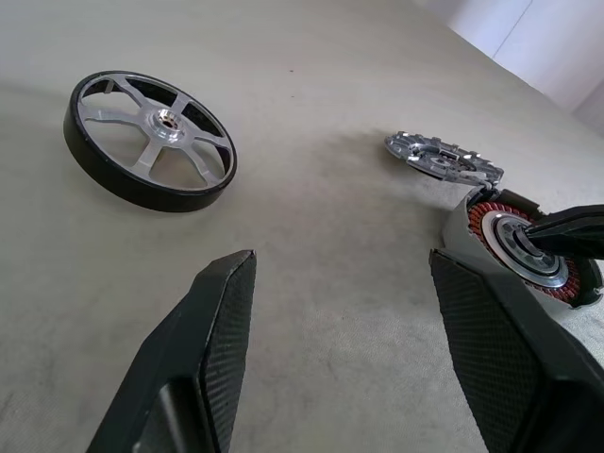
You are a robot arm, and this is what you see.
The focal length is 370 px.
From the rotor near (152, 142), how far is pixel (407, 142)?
19.5 centimeters
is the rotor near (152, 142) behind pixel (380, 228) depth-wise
no
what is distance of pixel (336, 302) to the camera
18.5 centimeters
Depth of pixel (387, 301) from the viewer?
19.7 centimeters
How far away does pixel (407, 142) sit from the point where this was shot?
29.6 centimeters
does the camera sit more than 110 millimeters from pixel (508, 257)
yes
